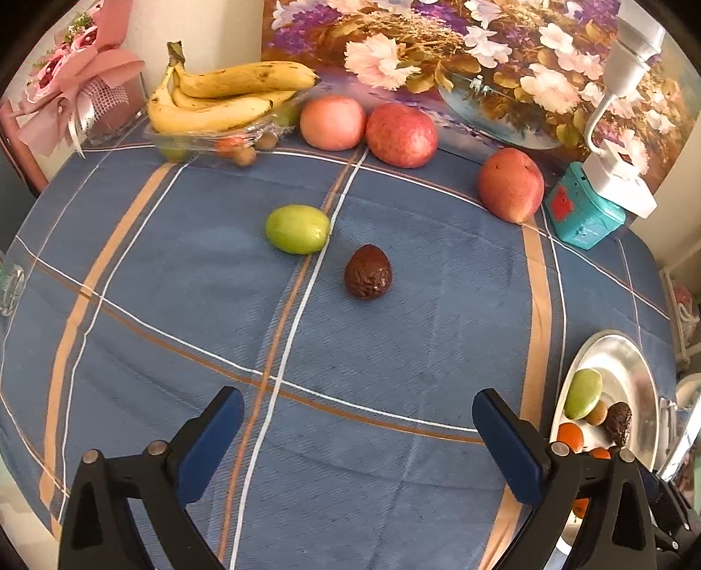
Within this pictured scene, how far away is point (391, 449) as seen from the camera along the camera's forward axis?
15.8 centimetres

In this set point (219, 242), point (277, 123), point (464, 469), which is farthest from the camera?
point (277, 123)

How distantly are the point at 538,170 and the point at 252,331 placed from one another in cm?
30.6

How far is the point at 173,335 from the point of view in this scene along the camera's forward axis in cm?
17.8

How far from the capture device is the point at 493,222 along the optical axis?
0.25 m

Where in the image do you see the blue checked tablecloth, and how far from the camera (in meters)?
[171, 283], 0.197 meters

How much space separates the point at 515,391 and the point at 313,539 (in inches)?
7.34

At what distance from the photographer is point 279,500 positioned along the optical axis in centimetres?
13.6

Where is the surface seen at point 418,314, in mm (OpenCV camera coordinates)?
(50, 22, 201)

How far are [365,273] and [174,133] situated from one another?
0.25m

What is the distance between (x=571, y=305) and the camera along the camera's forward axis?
0.699ft

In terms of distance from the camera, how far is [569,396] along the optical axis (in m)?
0.16

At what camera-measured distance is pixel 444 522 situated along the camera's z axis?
13.3cm

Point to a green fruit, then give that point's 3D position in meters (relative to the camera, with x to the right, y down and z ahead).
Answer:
(297, 229), at (-0.038, -0.040, 0.196)

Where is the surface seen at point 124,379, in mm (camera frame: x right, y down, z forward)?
(-182, 70, 156)

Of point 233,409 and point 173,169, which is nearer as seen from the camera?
point 233,409

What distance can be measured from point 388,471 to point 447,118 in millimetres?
354

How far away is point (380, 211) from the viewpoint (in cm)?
23.9

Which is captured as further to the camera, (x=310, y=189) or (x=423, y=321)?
(x=310, y=189)
